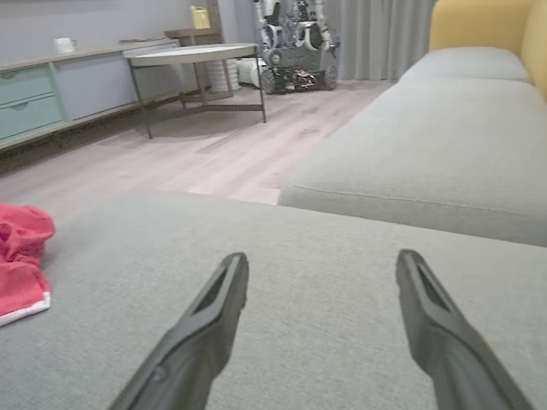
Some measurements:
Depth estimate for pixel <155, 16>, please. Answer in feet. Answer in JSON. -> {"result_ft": 10.6}
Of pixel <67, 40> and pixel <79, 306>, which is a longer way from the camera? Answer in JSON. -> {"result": "pixel <67, 40>"}
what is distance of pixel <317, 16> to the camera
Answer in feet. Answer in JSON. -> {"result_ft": 11.0}
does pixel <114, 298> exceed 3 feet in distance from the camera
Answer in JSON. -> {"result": false}
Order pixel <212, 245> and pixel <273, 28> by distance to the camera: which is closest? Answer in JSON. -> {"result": "pixel <212, 245>"}
